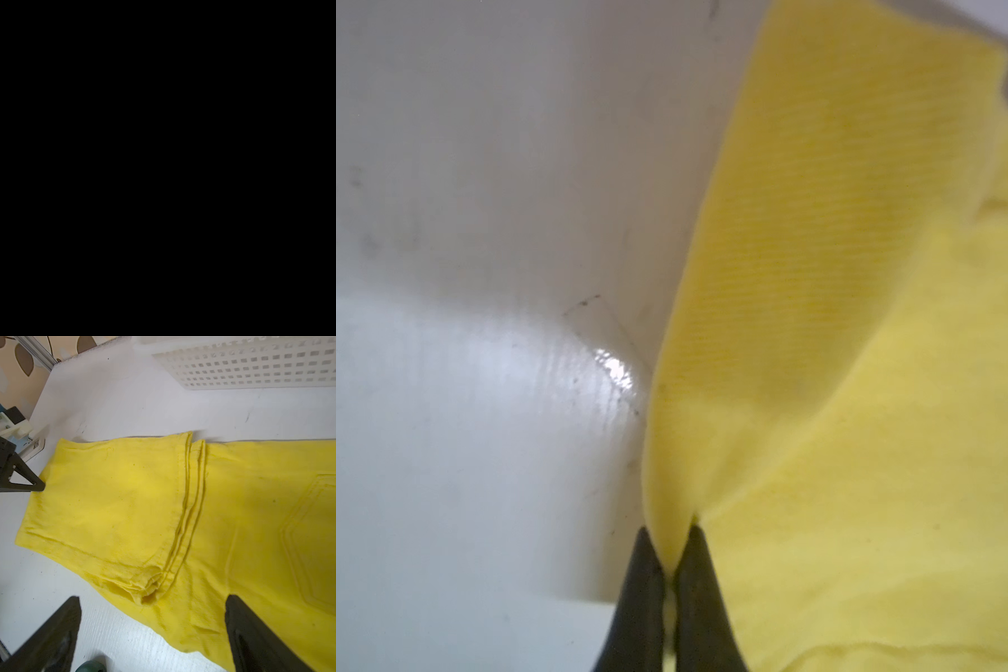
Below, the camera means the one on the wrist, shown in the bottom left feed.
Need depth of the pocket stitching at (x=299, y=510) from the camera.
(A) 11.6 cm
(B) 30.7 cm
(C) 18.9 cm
(C) 18.9 cm
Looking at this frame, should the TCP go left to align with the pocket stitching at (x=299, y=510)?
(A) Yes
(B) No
(B) No
